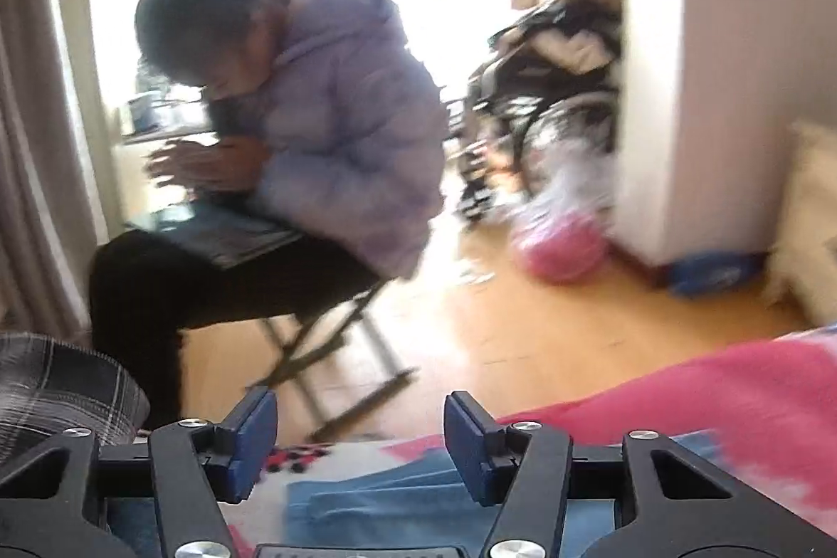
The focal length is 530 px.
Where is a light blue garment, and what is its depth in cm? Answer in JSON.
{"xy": [352, 121], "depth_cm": 73.9}
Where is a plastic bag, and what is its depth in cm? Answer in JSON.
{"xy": [558, 240], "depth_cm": 144.1}
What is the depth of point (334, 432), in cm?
100.6
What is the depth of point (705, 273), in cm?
129.7
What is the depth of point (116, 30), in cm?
133.7
